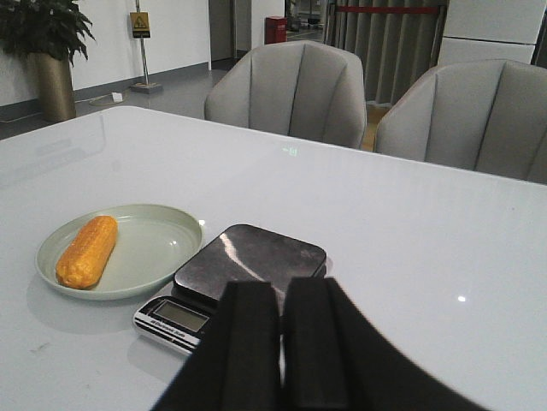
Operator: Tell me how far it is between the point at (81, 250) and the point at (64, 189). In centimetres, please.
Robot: 27.6
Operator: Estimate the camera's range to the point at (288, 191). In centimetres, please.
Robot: 73.0
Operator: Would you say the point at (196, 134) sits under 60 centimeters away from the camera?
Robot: no
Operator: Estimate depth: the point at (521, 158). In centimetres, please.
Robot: 99.5
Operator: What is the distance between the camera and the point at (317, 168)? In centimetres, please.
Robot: 82.1
